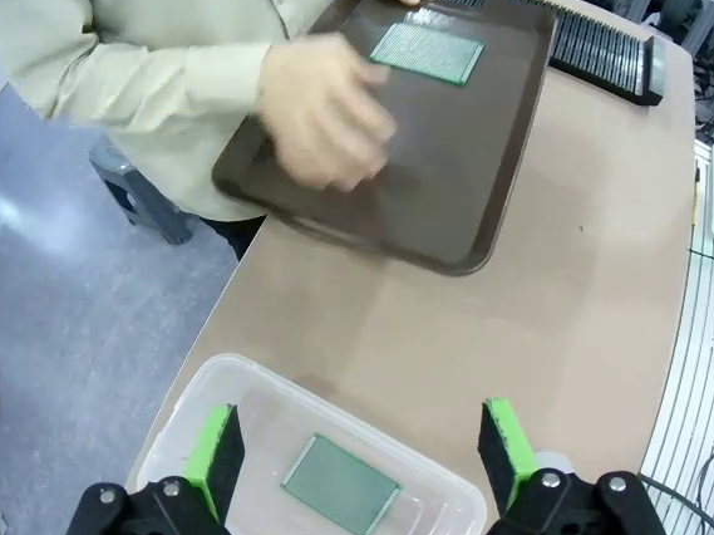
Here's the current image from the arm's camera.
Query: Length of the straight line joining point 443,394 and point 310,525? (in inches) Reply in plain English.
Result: They're about 8.7 in apart.
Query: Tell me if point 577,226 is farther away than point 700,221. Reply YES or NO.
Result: NO.
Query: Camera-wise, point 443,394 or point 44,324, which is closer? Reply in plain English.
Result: That's point 443,394.
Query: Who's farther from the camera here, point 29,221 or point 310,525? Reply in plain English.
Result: It's point 29,221.
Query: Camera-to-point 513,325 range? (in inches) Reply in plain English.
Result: The camera is 21.2 in from point 513,325.
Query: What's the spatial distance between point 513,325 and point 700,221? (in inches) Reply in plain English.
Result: Around 21.7 in, point to point.
